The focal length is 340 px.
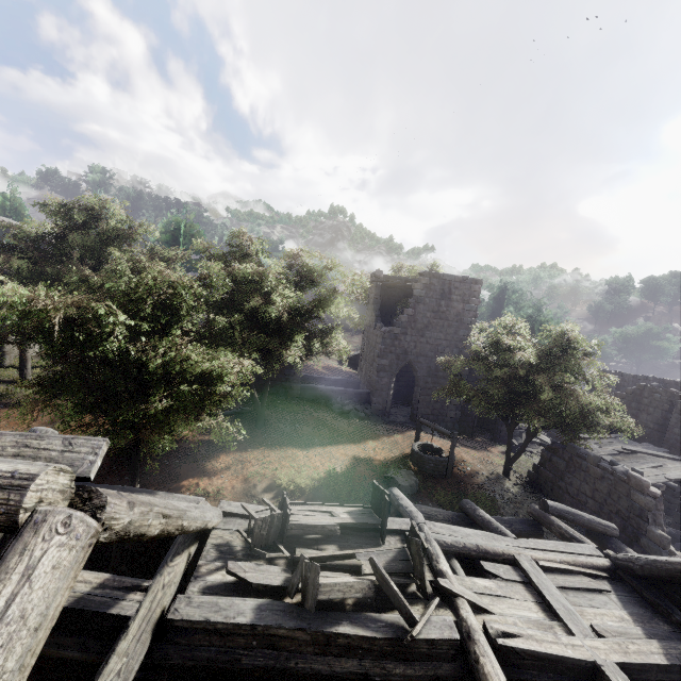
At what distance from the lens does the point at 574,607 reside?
647 cm

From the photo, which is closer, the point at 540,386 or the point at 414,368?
the point at 540,386

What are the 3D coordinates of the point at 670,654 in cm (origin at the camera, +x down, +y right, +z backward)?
(514, 540, -556)

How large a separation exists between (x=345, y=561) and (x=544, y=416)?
39.6 ft

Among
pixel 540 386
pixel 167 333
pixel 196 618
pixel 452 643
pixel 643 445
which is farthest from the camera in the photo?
pixel 643 445

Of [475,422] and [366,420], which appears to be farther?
[475,422]

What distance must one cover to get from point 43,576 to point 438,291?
21482 millimetres

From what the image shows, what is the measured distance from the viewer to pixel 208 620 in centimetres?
478

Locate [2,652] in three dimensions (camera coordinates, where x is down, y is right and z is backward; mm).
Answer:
(1628, -1762, -1775)

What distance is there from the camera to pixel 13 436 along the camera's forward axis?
2.82m

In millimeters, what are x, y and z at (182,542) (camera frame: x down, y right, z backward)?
(3597, -2819, -6074)

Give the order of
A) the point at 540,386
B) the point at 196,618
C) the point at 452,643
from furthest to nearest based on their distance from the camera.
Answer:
the point at 540,386, the point at 452,643, the point at 196,618

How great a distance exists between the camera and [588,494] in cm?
1311

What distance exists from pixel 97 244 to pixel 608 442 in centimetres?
2730

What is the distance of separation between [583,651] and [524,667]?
101 centimetres

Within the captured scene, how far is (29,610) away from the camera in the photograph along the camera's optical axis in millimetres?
1917

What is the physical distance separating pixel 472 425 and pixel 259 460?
651 inches

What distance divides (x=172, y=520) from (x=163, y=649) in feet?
7.65

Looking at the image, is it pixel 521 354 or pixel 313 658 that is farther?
pixel 521 354

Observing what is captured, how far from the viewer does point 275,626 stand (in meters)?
4.88

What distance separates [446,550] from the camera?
24.0ft

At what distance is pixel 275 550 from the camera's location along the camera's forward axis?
6.47 metres

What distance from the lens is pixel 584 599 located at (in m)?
6.73
